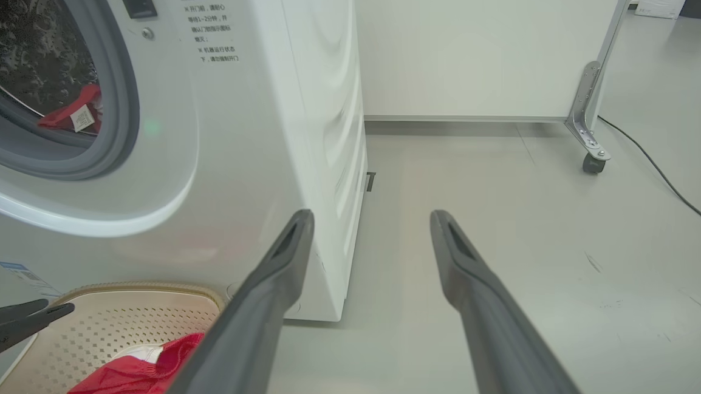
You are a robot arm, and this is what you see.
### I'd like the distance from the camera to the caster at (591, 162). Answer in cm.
68.9

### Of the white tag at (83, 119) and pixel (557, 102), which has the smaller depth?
white tag at (83, 119)

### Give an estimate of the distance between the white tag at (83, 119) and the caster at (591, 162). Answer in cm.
95.2

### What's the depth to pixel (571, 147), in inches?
31.3

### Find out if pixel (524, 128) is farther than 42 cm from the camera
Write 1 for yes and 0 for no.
1

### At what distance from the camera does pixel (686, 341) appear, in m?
0.404

